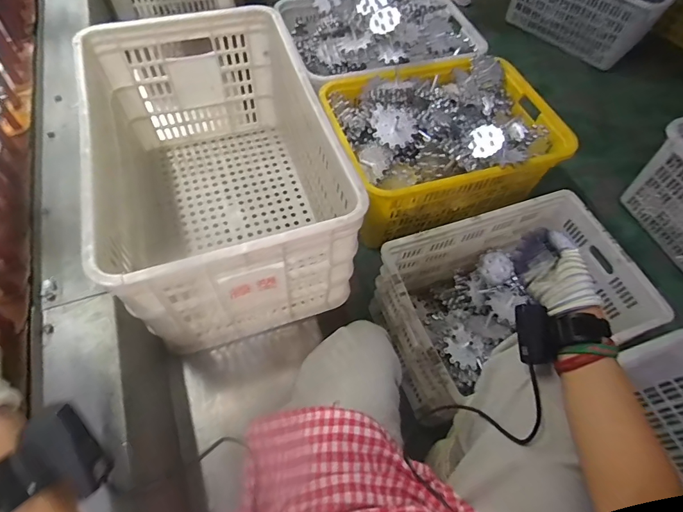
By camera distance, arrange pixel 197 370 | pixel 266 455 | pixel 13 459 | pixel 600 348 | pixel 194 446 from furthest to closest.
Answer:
pixel 197 370, pixel 194 446, pixel 266 455, pixel 600 348, pixel 13 459

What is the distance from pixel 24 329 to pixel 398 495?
51.5 cm

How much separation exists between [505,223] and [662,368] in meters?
0.554

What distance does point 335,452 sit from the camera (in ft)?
1.724

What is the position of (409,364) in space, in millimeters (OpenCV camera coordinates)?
(195, 313, 1171)

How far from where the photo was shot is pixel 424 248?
1.197 metres

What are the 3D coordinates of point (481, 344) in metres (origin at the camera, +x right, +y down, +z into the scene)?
(0.423, 0.267, 1.232)

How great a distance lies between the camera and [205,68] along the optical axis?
0.812m

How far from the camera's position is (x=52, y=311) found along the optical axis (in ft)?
1.769

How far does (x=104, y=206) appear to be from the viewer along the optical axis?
556 millimetres

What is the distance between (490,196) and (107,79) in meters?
1.186

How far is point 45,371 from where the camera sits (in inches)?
19.57

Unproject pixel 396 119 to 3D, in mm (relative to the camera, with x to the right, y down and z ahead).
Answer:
(174, -434, 1287)

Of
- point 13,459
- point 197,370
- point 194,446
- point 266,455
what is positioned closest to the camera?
point 13,459

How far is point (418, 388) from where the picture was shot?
1161 mm

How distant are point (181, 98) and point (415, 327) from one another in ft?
2.463

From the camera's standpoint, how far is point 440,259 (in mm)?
1267

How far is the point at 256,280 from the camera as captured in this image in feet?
1.957

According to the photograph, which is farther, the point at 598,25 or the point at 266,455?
the point at 598,25

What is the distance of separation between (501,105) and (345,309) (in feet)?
3.117

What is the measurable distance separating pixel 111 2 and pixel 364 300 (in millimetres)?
1194

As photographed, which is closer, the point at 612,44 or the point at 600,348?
the point at 600,348

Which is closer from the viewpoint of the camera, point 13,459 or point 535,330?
point 13,459
